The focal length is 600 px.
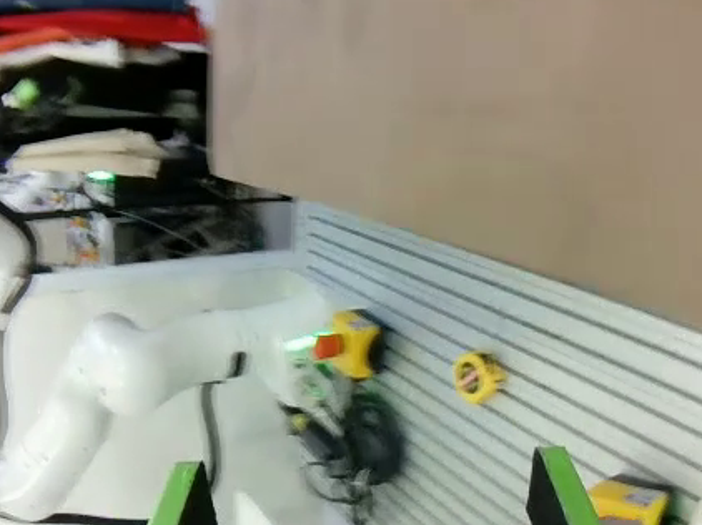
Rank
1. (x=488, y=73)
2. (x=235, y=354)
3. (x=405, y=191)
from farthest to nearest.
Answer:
(x=235, y=354)
(x=405, y=191)
(x=488, y=73)

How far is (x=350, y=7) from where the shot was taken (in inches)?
25.16

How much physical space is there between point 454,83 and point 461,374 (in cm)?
35.9

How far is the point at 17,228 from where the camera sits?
81.8 centimetres

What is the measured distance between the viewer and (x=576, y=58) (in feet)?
1.31

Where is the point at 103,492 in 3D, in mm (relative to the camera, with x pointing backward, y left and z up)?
(-1952, 898, -823)

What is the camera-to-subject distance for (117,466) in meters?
1.98

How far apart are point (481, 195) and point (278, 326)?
519 mm

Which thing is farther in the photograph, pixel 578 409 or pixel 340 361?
pixel 340 361

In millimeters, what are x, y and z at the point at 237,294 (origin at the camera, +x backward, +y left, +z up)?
(-2191, 418, -117)

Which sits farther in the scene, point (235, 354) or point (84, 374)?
point (235, 354)

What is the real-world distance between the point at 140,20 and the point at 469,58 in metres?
1.56

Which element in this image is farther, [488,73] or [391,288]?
[391,288]

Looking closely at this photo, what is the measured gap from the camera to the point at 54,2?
158.4 centimetres

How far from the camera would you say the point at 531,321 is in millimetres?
643

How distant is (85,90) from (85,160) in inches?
8.58

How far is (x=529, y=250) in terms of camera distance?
0.46m

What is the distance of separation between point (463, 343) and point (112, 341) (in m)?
0.49

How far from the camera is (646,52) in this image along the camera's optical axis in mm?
350

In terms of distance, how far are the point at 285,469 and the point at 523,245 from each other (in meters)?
2.16

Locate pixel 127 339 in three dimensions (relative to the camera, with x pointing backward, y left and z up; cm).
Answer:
(-82.2, 32.1, -10.8)

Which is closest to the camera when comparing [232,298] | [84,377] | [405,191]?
[405,191]

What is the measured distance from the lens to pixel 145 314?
201.1 centimetres
